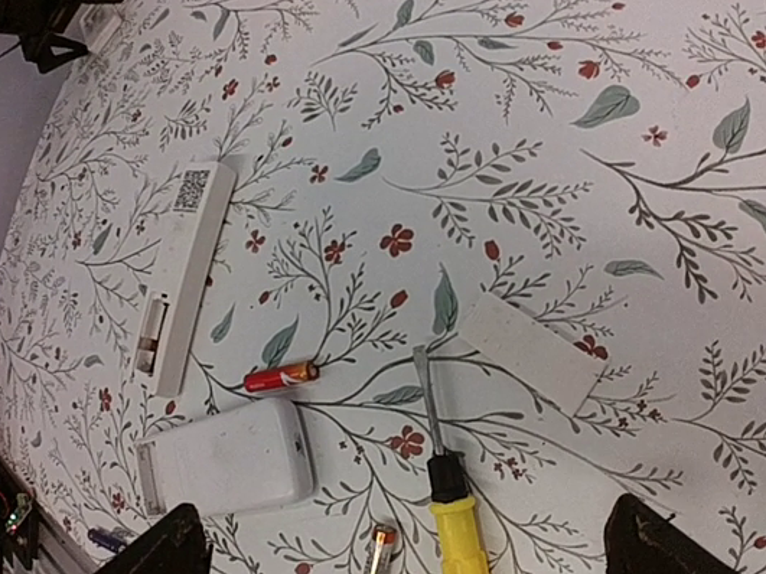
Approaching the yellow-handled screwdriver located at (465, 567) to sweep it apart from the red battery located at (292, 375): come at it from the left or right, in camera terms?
left

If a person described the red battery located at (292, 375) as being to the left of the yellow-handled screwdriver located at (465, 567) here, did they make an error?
no

